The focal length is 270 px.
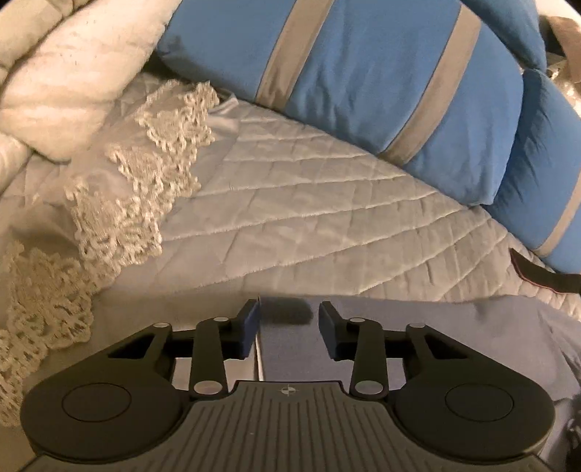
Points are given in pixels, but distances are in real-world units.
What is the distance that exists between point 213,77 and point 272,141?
128 mm

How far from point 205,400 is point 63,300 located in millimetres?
138

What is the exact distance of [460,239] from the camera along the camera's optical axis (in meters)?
0.32

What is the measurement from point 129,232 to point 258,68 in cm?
26.6

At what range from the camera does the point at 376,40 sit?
0.899ft

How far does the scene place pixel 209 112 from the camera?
30.4 cm

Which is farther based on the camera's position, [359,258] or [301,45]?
[301,45]

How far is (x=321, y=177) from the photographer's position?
0.31m

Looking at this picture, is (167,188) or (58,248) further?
(167,188)

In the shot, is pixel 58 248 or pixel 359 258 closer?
pixel 58 248

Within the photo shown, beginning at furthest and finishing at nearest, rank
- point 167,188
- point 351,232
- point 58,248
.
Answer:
point 351,232, point 167,188, point 58,248

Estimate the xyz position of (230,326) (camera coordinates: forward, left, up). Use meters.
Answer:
(0.100, 0.023, -0.035)

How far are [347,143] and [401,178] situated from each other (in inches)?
3.68

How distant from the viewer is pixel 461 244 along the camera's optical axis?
1.017ft

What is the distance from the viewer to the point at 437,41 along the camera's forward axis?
0.876ft

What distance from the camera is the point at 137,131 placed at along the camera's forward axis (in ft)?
0.77

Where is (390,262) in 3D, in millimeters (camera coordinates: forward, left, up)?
(251, -97, -26)

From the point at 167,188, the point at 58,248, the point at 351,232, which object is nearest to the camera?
the point at 58,248

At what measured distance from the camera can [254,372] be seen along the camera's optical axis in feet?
0.49

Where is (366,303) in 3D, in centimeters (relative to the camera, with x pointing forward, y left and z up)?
(20.9, -6.2, -5.4)

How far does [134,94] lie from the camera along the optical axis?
0.986 feet

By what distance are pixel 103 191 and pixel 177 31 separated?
0.25 metres

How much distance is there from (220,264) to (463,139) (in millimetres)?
375
